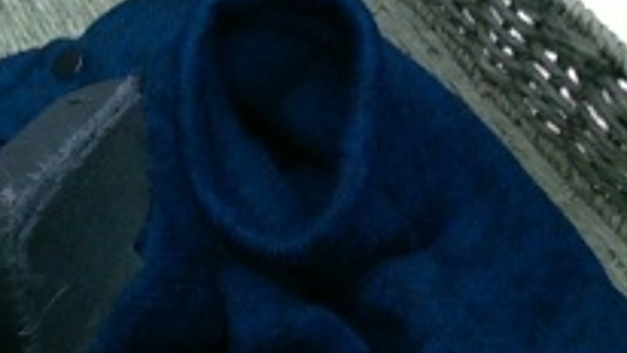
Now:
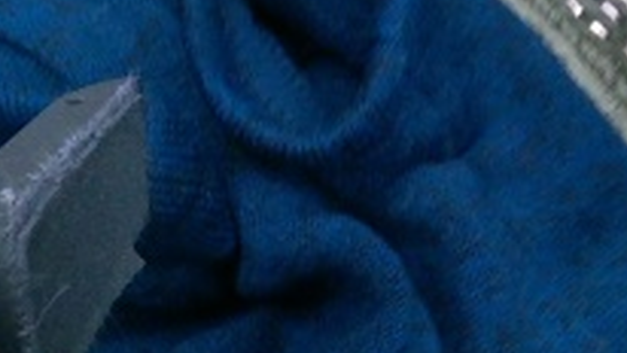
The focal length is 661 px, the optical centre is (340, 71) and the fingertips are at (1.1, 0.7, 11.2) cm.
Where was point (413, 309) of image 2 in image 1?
out of view
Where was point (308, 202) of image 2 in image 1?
[285, 295]
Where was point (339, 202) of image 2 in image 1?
[312, 295]
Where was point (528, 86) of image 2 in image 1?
[486, 182]
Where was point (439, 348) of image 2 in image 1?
out of view
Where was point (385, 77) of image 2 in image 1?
[347, 186]
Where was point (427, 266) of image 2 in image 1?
[392, 350]
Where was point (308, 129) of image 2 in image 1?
[286, 231]
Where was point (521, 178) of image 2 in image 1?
[482, 266]
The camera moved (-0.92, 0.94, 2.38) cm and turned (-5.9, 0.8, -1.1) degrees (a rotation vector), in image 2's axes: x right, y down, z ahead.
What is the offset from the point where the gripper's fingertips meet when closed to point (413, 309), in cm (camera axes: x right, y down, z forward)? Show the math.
In image 1: out of view, so can't triangulate
Depth by eye ~ 12.9 cm
Right of the camera = (x - centre x) * depth / focal length = (413 - 340) * 12.9 / 661 = 1.4 cm
Down from the camera = (y - centre y) * depth / focal length = (309 - 71) * 12.9 / 661 = 4.6 cm
Offset = (right, down, depth) - fingertips = (1.4, 4.6, 12.9) - (1.1, 0.7, 11.2) = (0.3, 3.9, 1.7) cm
Between the fingers? no
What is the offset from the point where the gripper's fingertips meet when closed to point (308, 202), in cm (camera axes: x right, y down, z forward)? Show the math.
In image 1: (285, 295)
Lens distortion: small
Corrected for the turn = (285, 295) rotated by (5.9, -0.8, 1.1) degrees = (274, 221)
Parallax in x = 274 - 308 = -34 px
Pixels from centre = 274 - 340 = -66 px
Depth = (focal length * move right - pixels from centre * move ahead) / parallax = (661 * (-0.92) - (-66) * 2.38) / (-34) = (-608.12 - (-157.08)) / (-34) = -451.04 / (-34) = 13.3 cm
Right of the camera = (x - centre x) * depth / focal length = (308 - 340) * 13.3 / 661 = -0.6 cm
Down from the camera = (y - centre y) * depth / focal length = (202 - 71) * 13.3 / 661 = 2.6 cm
Offset = (right, down, depth) - fingertips = (-0.6, 2.6, 13.3) - (1.1, 0.7, 11.2) = (-1.7, 1.9, 2.1) cm
Between the fingers? no
